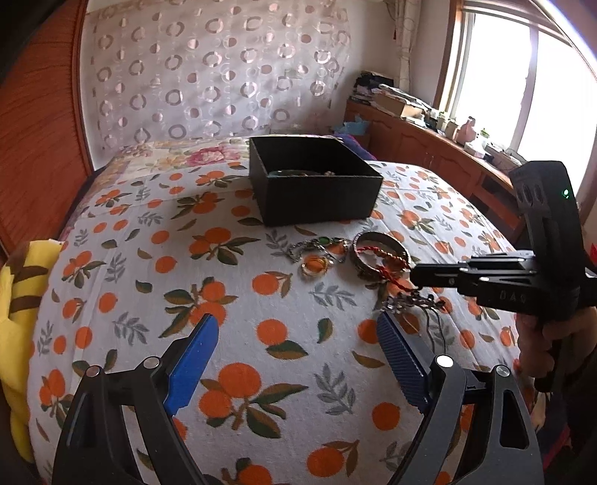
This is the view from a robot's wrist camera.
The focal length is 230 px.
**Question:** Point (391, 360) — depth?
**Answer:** The distance between the lens and point (391, 360) is 0.089 meters.

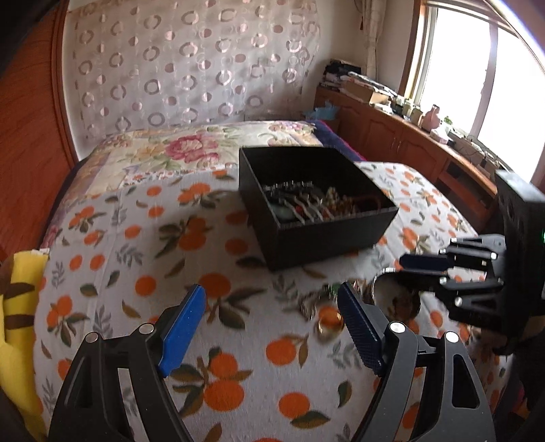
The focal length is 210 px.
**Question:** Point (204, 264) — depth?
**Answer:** The distance between the lens and point (204, 264) is 0.177 meters.

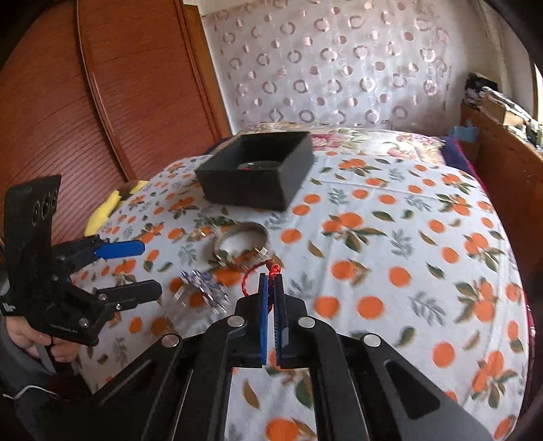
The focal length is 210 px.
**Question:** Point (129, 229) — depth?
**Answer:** The distance between the lens and point (129, 229) is 0.302 meters.

